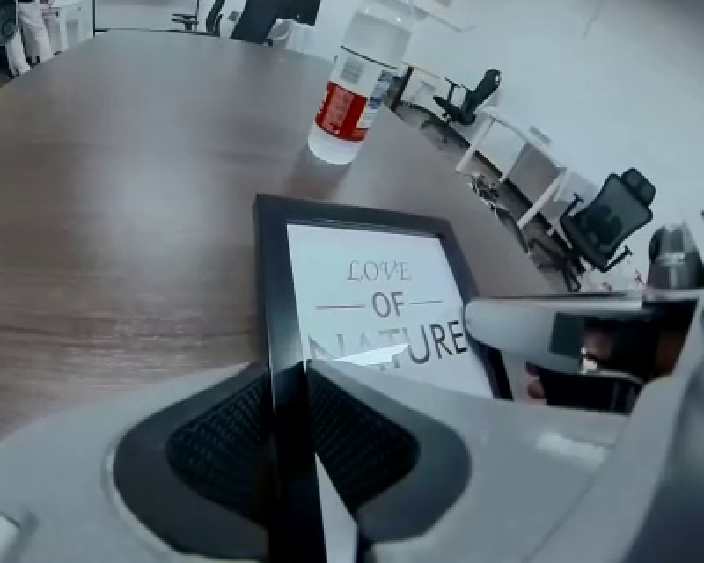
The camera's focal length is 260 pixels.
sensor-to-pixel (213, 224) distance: 7.0 inches
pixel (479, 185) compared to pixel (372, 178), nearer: pixel (372, 178)
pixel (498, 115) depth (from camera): 86.1 inches
